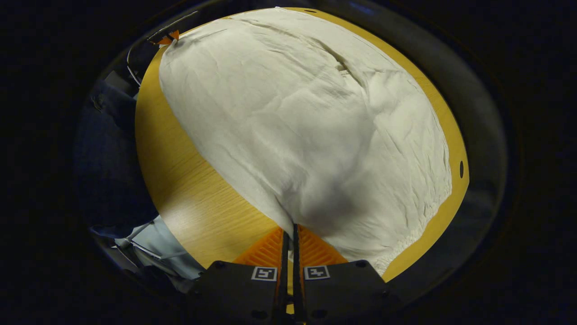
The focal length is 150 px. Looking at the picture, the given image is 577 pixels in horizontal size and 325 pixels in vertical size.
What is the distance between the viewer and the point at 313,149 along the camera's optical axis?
14.4 cm

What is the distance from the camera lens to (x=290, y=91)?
14.7 cm

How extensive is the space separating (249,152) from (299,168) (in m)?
0.051

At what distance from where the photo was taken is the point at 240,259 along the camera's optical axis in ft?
0.246

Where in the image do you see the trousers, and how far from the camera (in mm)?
[306, 113], 146 mm

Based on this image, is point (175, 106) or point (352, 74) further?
point (352, 74)

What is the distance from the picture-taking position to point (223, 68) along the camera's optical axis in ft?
0.451

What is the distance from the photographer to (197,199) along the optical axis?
137 mm

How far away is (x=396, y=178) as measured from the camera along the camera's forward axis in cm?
15.5

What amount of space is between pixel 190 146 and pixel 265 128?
89 mm

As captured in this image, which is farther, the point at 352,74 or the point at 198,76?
the point at 352,74

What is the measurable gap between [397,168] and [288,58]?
22.7 cm

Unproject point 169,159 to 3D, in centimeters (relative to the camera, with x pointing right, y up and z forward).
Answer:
(-14.5, 1.0, 13.3)

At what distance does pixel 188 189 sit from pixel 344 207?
175mm

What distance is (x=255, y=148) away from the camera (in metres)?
0.139

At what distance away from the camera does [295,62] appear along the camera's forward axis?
14.9 centimetres

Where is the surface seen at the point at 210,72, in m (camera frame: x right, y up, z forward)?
(-0.106, 0.145, 0.134)
